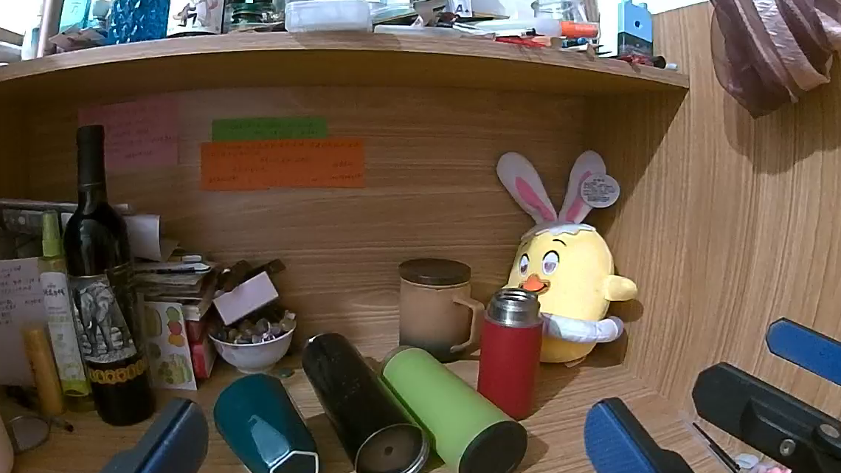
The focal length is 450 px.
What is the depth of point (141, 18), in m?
0.306
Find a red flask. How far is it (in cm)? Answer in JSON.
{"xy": [513, 327], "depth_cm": 40.5}
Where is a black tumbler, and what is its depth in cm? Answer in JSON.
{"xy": [386, 447], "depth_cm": 34.3}
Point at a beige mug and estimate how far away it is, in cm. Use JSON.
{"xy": [440, 313], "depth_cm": 53.7}
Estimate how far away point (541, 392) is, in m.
0.491
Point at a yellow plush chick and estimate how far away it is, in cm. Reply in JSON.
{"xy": [563, 264], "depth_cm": 51.2}
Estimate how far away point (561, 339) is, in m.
0.481
